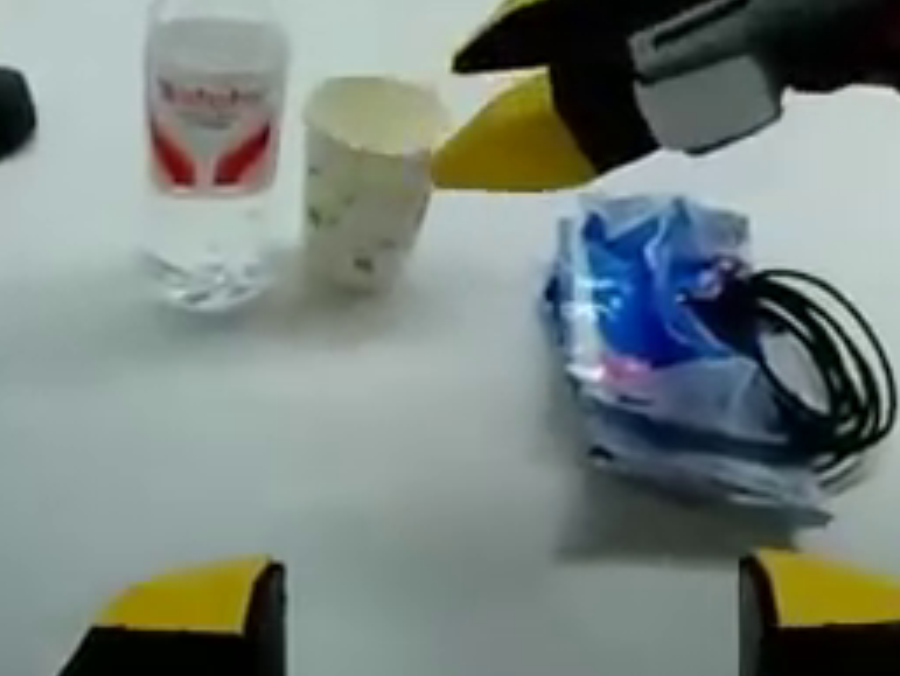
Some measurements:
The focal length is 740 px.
So that the arms' paths don't cross, which object should the left-hand arm in the image handle, the blue packet near x=656, y=334 or the paper cup? Format: JSON

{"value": "the paper cup"}

If this photo were flipped vertically, which side of the paper cup would the blue packet near x=656, y=334 appear on, left or right? Format: JSON

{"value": "right"}

